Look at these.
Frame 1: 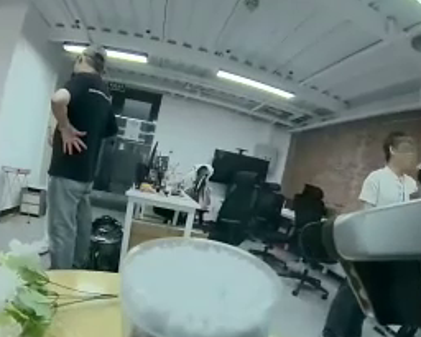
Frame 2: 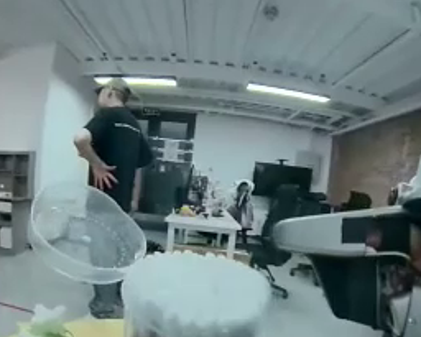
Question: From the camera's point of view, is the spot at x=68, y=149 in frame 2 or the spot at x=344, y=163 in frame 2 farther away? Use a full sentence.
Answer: Of the spot at x=344, y=163 in frame 2 and the spot at x=68, y=149 in frame 2, the one sitting further away is the spot at x=344, y=163 in frame 2.

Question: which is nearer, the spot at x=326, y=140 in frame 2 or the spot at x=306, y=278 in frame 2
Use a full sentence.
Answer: Out of the spot at x=326, y=140 in frame 2 and the spot at x=306, y=278 in frame 2, closest to the camera is the spot at x=306, y=278 in frame 2.

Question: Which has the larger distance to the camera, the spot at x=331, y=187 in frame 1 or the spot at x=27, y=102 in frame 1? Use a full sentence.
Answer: Comparing how far the spot at x=331, y=187 in frame 1 and the spot at x=27, y=102 in frame 1 are from the camera, the farther is the spot at x=331, y=187 in frame 1.

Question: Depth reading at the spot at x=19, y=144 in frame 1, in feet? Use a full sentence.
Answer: The range from the camera to the spot at x=19, y=144 in frame 1 is 9.4 ft.

